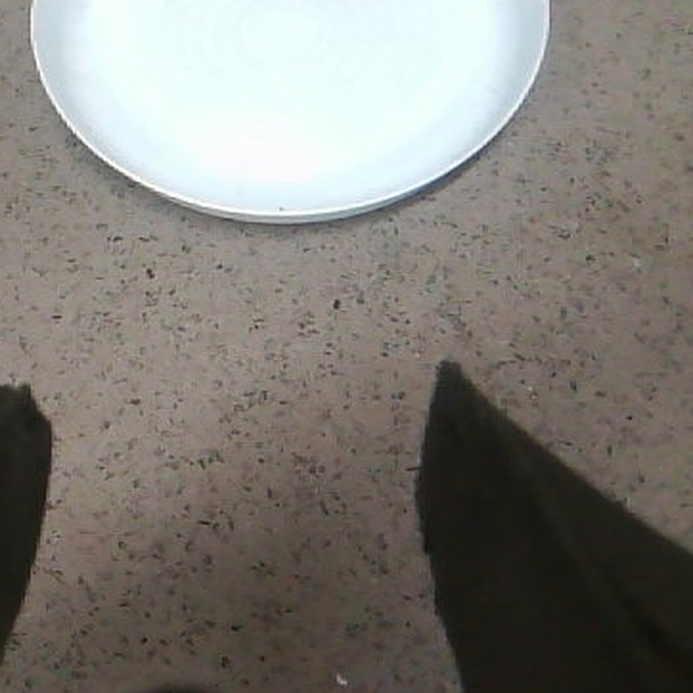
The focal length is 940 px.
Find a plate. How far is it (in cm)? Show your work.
Pixel: (291, 20)
Edge pixels: (31, 23), (546, 23)
Span in pixels = 546 - 31 = 515 px
Real span ≈ 18.2 cm
Distance from the camera = focal length · real span / span in pixels = 940 · 18.2 / 515 = 33.2 cm
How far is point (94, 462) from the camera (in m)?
0.279
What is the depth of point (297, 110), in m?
0.334
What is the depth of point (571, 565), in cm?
8.2
